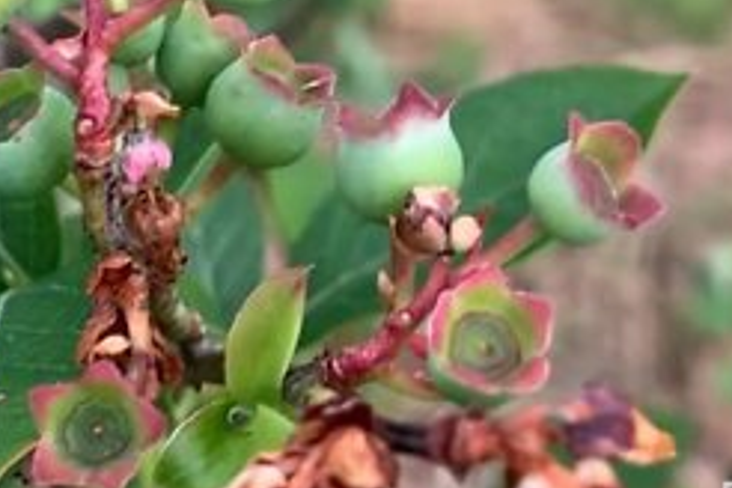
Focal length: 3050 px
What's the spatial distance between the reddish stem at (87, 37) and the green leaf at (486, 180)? 2.2 inches
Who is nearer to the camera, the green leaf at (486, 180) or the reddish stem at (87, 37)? The reddish stem
